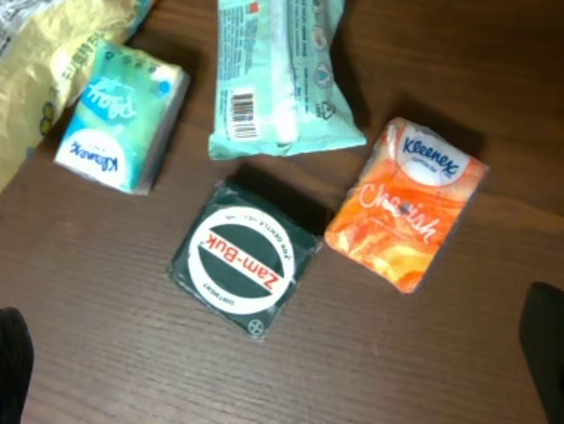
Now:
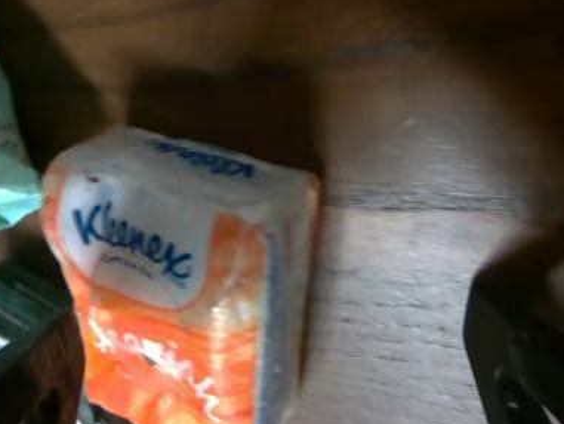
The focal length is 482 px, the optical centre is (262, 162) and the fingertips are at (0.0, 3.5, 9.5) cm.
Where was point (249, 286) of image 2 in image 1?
[474, 183]
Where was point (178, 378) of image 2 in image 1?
[411, 224]
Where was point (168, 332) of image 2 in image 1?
[423, 197]
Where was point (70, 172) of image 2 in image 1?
[407, 124]
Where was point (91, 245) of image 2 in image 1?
[409, 153]
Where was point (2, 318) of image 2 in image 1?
[263, 203]
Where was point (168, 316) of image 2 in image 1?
[431, 189]
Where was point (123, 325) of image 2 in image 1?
[395, 192]
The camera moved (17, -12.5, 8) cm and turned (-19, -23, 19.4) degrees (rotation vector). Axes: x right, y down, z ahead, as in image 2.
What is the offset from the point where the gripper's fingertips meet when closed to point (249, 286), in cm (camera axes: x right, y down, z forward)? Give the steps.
In image 1: (474, 183)
Lens distortion: small
Corrected for the turn = (474, 183) rotated by (19, 23, -19.4) degrees = (765, -152)
Shift in x = 765 - 249 = 516 px
Pixels from centre = 765 - 262 = 503 px
Depth = (focal length · move right - pixels from centre · move ahead) / shift = (482 · 17 - 503 · 8) / 516 = (8194 - 4024) / 516 = 4170 / 516 = 8.1 cm
Right of the camera = (x - centre x) · depth / focal length = (249 - 262) · 8.1 / 482 = -0.2 cm
Down from the camera = (y - centre y) · depth / focal length = (286 - 162) · 8.1 / 482 = 2.1 cm
From the fingertips = (right, down, depth) - fingertips = (-0.2, 2.1, 8.1) - (0.0, 3.5, 9.5) = (-0.2, -1.4, -1.4) cm
Would the fingertips close on that exact spot? no
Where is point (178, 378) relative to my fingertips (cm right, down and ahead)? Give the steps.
In image 1: (411, 224)
Lens distortion: small
Corrected for the turn = (411, 224) rotated by (19, 23, -19.4) degrees = (663, -52)
Shift in x = 663 - 178 = 485 px
Pixels from centre = 663 - 262 = 401 px
Depth = (focal length · move right - pixels from centre · move ahead) / shift = (482 · 17 - 401 · 8) / 485 = (8194 - 3208) / 485 = 4986 / 485 = 10.3 cm
Right of the camera = (x - centre x) · depth / focal length = (178 - 262) · 10.3 / 482 = -1.8 cm
Down from the camera = (y - centre y) · depth / focal length = (378 - 162) · 10.3 / 482 = 4.6 cm
From the fingertips = (right, down, depth) - fingertips = (-1.8, 4.6, 10.3) - (0.0, 3.5, 9.5) = (-1.8, 1.1, 0.8) cm
Would the fingertips close on that exact spot? maybe
